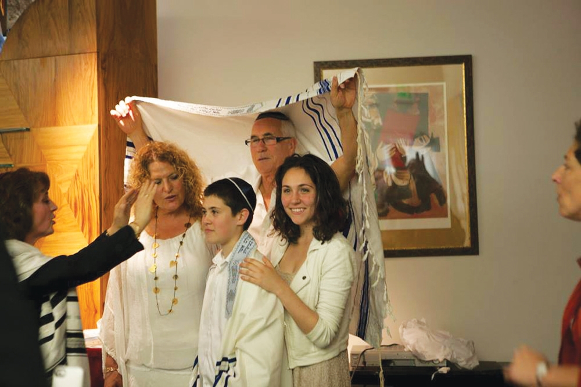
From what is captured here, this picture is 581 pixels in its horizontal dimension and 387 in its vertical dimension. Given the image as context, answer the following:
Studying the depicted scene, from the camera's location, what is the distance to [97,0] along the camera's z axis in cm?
338

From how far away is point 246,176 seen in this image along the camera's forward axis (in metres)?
2.93

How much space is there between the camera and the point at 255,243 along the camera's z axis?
93.1 inches

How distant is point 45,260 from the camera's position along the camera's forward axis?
1.98 meters

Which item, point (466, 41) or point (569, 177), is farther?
point (466, 41)

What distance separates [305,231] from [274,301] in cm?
33

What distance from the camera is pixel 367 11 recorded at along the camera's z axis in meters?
4.11

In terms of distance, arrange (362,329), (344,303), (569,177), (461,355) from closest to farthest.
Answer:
1. (569,177)
2. (344,303)
3. (362,329)
4. (461,355)

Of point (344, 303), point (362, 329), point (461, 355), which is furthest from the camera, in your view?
point (461, 355)

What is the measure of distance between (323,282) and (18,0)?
9.98ft

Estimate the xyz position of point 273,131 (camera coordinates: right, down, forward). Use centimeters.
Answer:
(-8, -27, 278)

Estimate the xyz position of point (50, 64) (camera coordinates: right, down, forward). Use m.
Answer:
(-1.31, -0.71, 3.45)

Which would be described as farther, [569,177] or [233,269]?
[233,269]

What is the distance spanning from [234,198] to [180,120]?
76cm

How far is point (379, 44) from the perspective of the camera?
410cm

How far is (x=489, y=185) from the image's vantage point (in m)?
4.09

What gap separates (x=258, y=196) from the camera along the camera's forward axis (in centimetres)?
285

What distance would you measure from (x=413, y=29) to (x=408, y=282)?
1643 mm

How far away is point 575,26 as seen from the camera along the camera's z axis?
4.06 metres

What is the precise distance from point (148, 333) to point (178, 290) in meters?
0.20

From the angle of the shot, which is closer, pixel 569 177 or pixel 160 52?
pixel 569 177

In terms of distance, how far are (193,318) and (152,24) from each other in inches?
86.7

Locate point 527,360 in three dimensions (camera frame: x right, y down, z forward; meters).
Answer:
(0.59, 0.41, 1.56)
